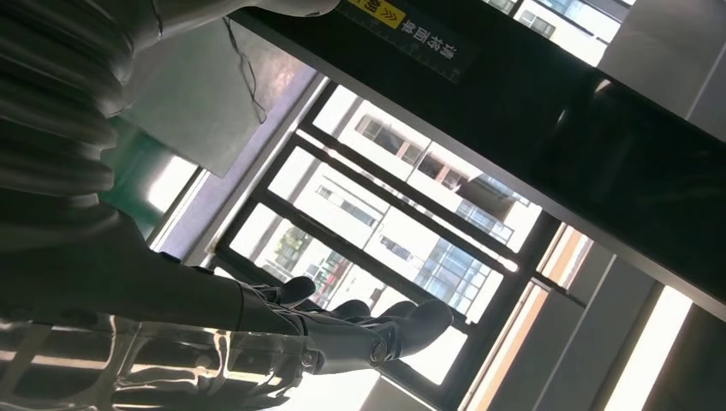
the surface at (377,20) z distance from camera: 0.359 m.
